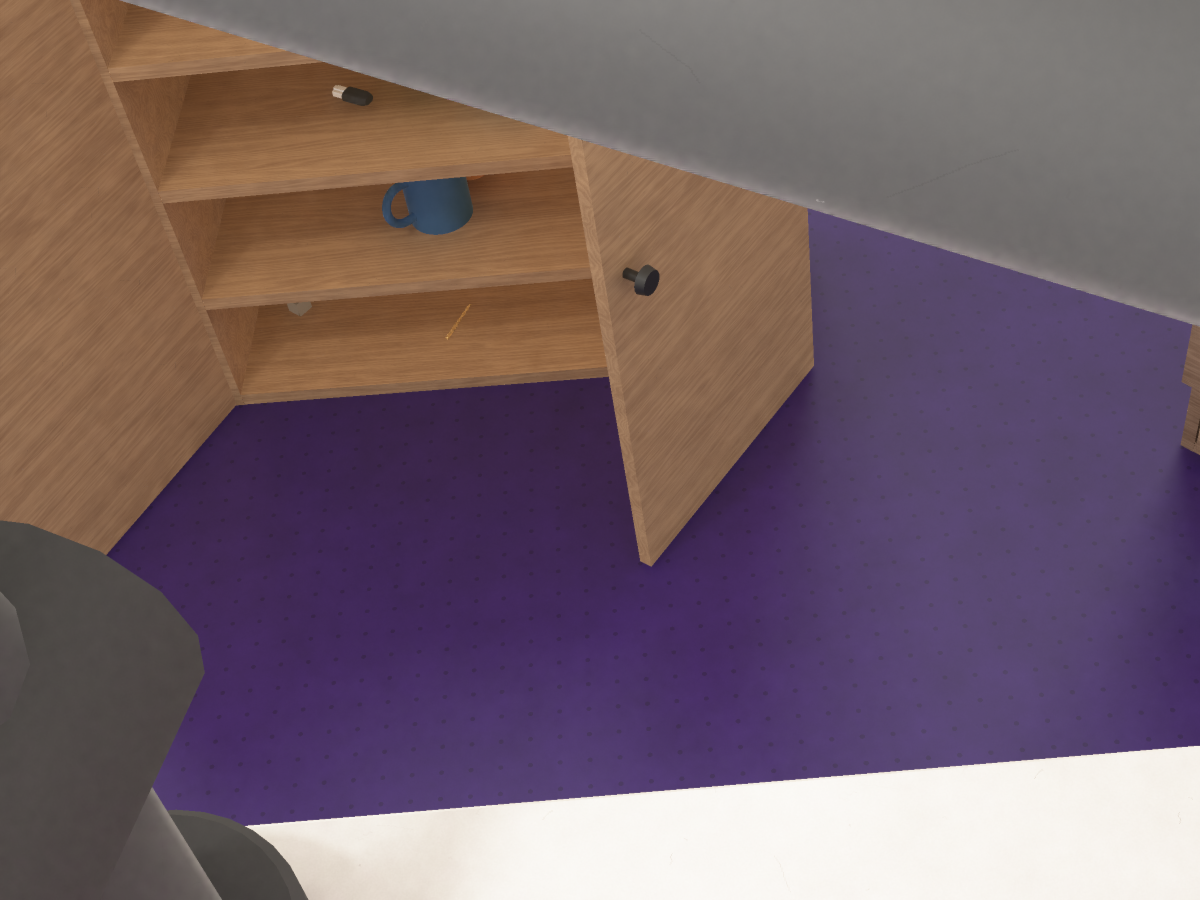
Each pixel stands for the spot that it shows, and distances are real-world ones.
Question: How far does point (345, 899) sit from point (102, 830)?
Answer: Around 0.17 meters

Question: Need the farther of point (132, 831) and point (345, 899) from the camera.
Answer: Point (345, 899)

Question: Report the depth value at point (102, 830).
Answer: Around 0.44 meters

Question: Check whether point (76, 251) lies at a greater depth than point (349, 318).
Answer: No

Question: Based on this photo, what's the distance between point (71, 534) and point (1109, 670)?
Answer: Around 1.07 meters

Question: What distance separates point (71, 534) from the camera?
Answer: Around 1.82 meters

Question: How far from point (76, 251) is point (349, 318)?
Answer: Around 0.43 meters

